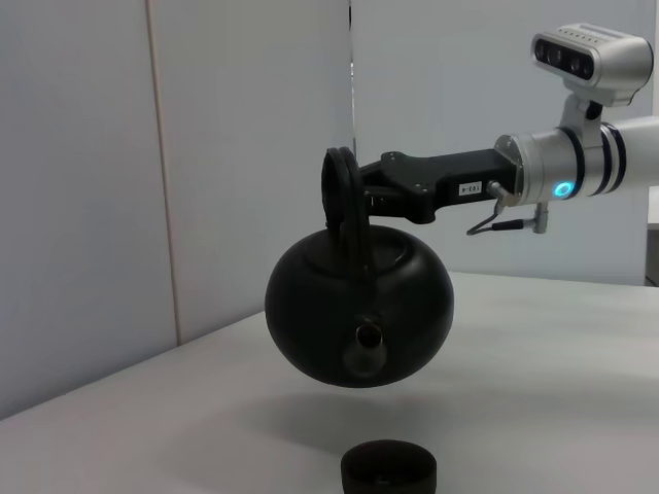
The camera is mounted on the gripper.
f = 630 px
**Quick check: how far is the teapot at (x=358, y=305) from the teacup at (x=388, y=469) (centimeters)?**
About 9.3 centimeters apart.

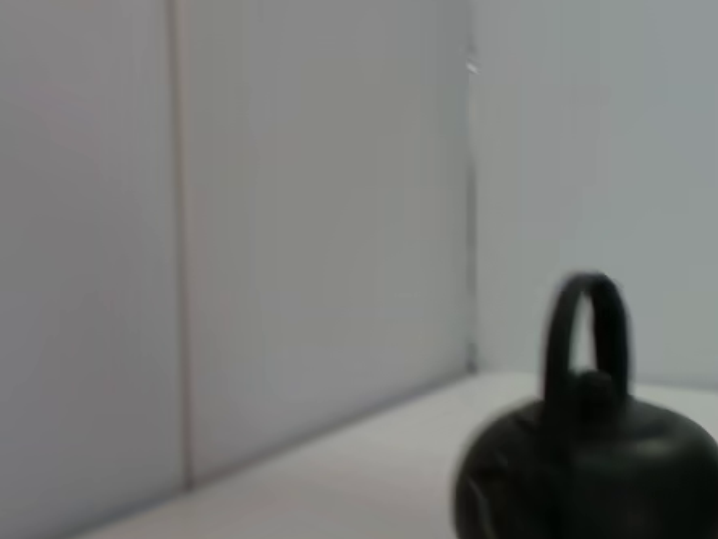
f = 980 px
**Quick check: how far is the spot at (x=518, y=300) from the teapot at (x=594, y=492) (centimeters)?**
About 53.9 centimeters apart.

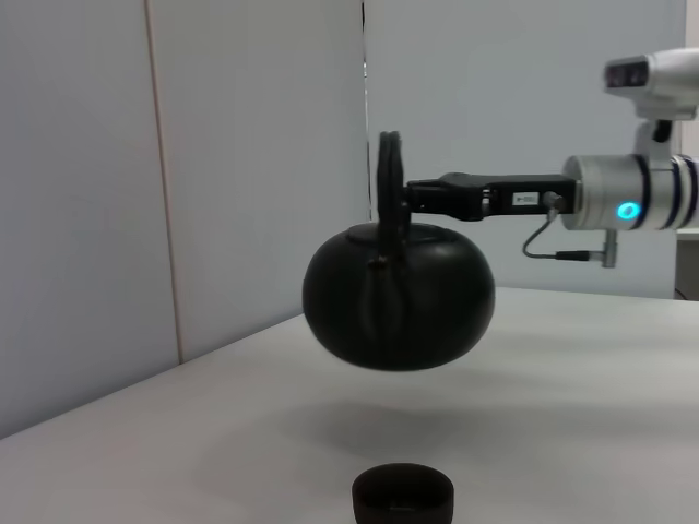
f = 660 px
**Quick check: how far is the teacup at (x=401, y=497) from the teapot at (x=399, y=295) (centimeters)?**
About 11.2 centimeters apart.

